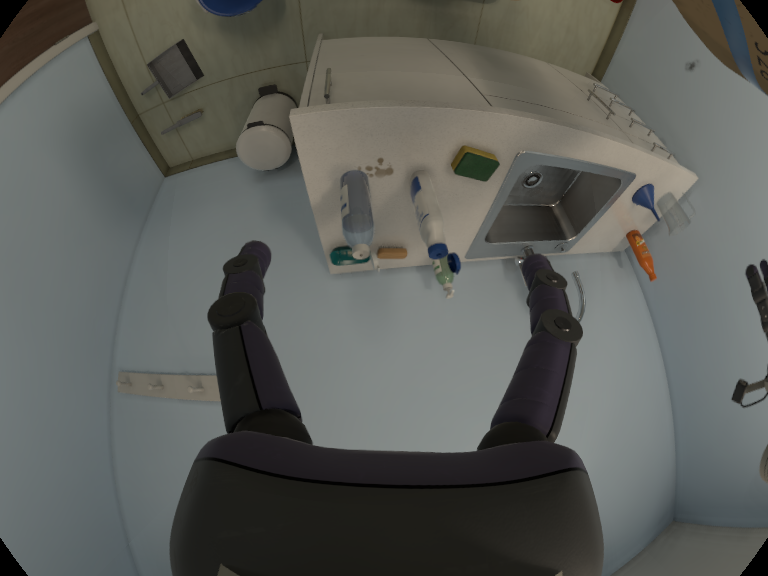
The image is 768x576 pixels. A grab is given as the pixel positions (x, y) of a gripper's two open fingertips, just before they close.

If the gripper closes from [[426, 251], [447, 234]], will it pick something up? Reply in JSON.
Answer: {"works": true}

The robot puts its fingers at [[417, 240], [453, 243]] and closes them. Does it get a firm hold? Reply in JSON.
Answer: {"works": true}

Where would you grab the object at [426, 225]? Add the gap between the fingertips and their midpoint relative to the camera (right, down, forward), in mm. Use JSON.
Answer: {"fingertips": [[419, 246], [451, 237]], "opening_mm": 66, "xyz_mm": [102, -91, 532]}

